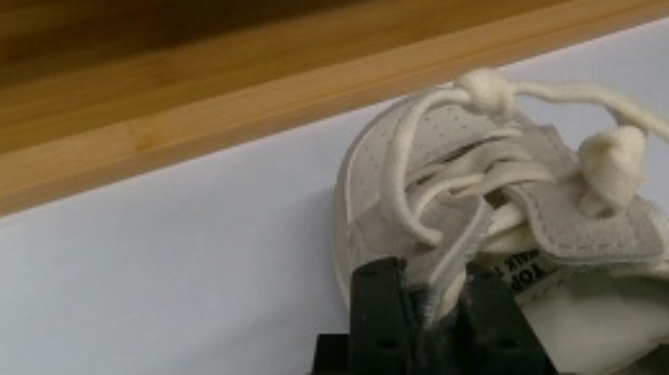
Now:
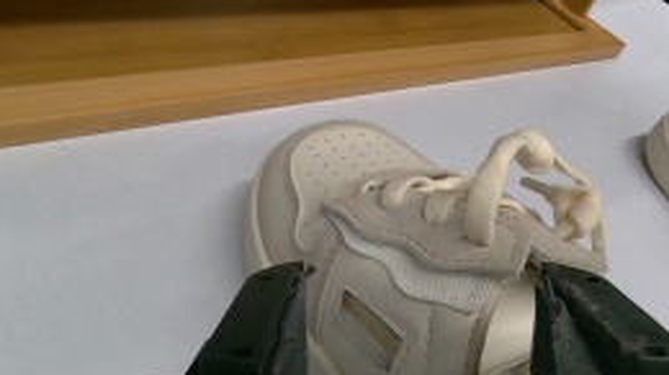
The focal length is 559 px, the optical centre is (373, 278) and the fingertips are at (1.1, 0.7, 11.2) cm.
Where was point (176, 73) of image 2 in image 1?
[333, 67]
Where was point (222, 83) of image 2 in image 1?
[376, 71]
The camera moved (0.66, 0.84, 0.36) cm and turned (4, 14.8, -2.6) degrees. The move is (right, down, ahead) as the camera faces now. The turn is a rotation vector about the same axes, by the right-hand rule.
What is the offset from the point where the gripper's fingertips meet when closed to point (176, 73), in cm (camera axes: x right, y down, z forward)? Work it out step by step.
Same point in image 1: (333, 67)
Lens distortion: small
Without the rotation = (333, 67) rotated by (-4, -14.8, 2.6) degrees = (194, 96)
Shift in y = 96 - 73 = 23 px
Pixels from centre = 96 - 278 = -182 px
Depth = (focal length × move down - pixels from centre × move ahead) / shift = (559 × 0.84 - (-182) × 0.36) / 23 = (469.56 - (-65.52)) / 23 = 535.08 / 23 = 23.3 cm
Right of the camera ≈ -8.3 cm
Down from the camera ≈ -8.7 cm
Offset = (right, down, depth) - fingertips = (-8.3, -8.7, 23.3) - (1.1, 0.7, 11.2) = (-9.4, -9.4, 12.1) cm
Would the fingertips close on that exact spot? no
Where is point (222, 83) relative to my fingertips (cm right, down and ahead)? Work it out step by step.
Same point in image 1: (376, 71)
Lens distortion: small
Without the rotation = (376, 71) rotated by (-4, -14.8, 2.6) degrees = (239, 106)
Shift in y = 106 - 83 = 23 px
Pixels from centre = 106 - 278 = -172 px
Depth = (focal length × move down - pixels from centre × move ahead) / shift = (559 × 0.84 - (-172) × 0.36) / 23 = (469.56 - (-61.92)) / 23 = 531.48 / 23 = 23.1 cm
Right of the camera = (x - centre x) × depth / focal length = (222 - 373) × 23.1 / 559 = -6.2 cm
Down from the camera = (y - centre y) × depth / focal length = (83 - 278) × 23.1 / 559 = -8.1 cm
Offset = (right, down, depth) - fingertips = (-6.2, -8.1, 23.1) - (1.1, 0.7, 11.2) = (-7.3, -8.8, 11.9) cm
Would the fingertips close on that exact spot? no
